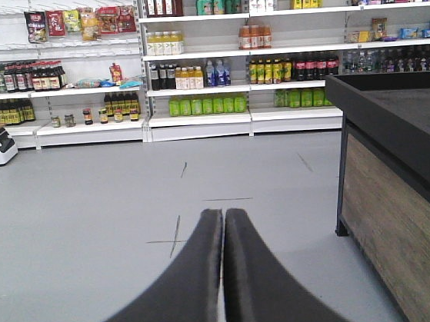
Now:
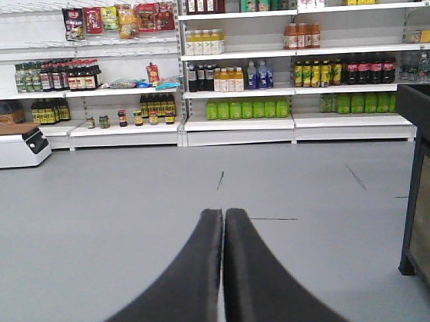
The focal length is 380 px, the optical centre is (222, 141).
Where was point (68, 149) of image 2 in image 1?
[35, 148]
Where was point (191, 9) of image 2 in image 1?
[151, 12]
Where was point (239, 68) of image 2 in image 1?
[198, 67]
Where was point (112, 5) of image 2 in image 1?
[74, 9]
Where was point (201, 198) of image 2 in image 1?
[166, 186]
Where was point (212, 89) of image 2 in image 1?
[174, 87]
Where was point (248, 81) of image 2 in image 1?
[207, 79]
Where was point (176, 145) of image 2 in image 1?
[141, 141]
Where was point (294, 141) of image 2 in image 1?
[251, 134]
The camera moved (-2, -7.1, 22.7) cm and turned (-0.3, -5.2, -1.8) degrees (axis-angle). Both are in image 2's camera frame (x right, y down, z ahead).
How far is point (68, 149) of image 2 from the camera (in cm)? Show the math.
In image 1: (35, 148)
Lens distortion: small
With the camera's turn undone = (35, 148) rotated by (0.3, 5.2, 1.8) degrees = (76, 141)
Parallax in x = 76 − 68 = 8 px, too small to triangulate
Depth ≈ 313.6 cm
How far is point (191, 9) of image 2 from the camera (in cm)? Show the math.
In image 1: (151, 12)
Lens distortion: small
With the camera's turn undone = (151, 12) rotated by (0.3, 5.2, 1.8) degrees = (190, 10)
Parallax in x = 190 − 191 = -1 px, too small to triangulate
Depth ≈ 282.2 cm
